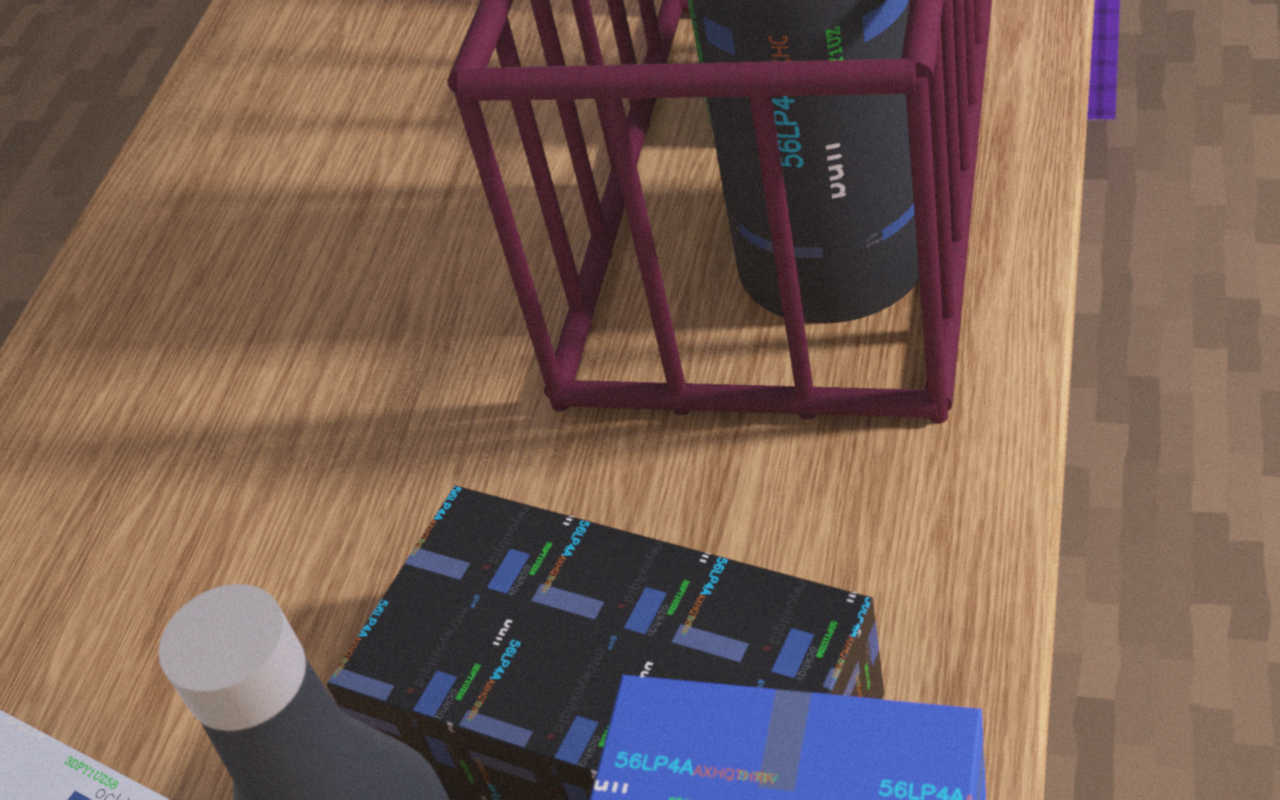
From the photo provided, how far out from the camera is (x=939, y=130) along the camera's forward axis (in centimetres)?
65.7

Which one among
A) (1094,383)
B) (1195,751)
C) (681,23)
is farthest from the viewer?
(1094,383)

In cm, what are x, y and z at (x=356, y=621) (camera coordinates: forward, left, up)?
(69.3, 11.4, -8.9)

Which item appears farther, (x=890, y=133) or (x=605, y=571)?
(x=890, y=133)

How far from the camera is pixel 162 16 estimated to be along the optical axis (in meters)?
2.193

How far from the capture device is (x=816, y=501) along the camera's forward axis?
2.278 feet

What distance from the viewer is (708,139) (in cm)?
86.0

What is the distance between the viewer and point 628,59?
2.759ft

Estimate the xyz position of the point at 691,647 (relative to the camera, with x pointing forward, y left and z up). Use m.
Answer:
(0.582, -0.017, -0.084)

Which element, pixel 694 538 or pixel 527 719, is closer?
pixel 527 719

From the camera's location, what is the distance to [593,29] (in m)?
0.774

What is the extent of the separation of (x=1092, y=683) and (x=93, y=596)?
83.9 cm

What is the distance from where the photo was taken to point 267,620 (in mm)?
403

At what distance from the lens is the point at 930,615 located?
64.8 cm

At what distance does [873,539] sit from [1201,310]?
3.225 feet

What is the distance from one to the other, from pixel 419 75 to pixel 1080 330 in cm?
82.2

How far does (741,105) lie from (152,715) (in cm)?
33.5
